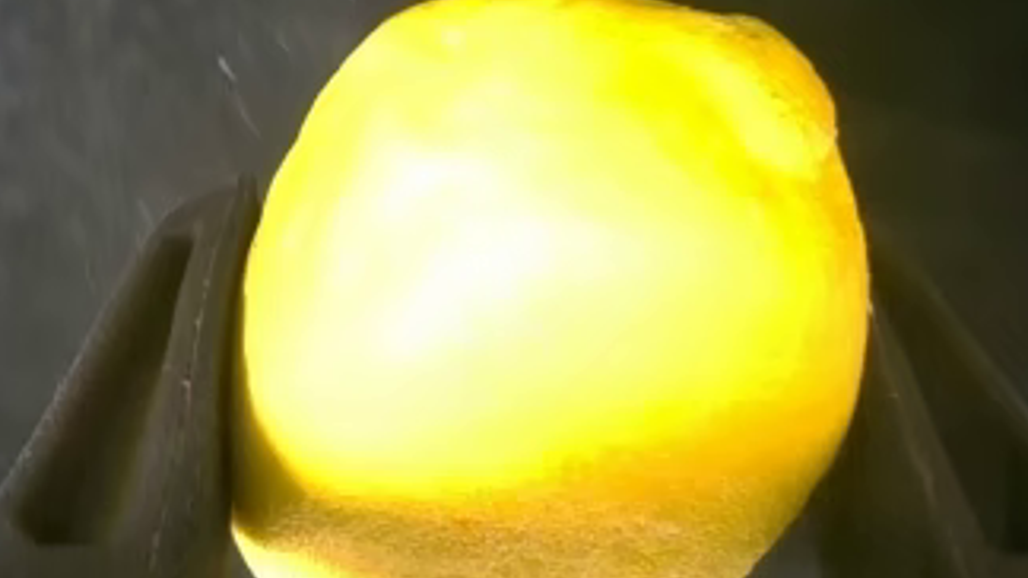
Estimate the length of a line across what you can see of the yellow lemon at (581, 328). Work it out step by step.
Physical span ≈ 6.0 cm
Endpoints: (242, 291), (860, 360)
Span in pixels = √((860 - 242)² + (360 - 291)²) = 622 px
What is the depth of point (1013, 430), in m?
0.10
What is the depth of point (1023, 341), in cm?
18.1
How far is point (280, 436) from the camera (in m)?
0.10
